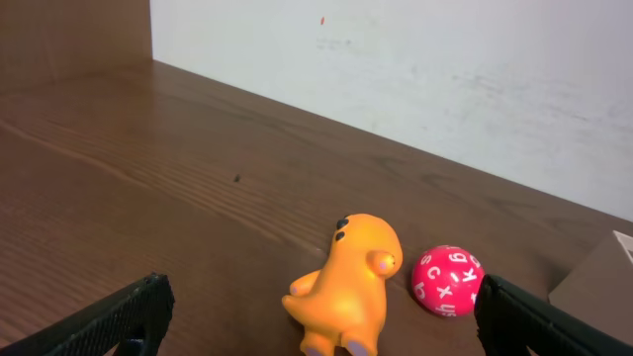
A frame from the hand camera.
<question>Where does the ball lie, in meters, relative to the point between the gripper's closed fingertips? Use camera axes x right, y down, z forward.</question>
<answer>(0.115, 0.050, 0.187)</answer>
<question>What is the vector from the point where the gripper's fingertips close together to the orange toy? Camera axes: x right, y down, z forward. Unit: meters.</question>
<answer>(0.011, 0.051, 0.126)</answer>
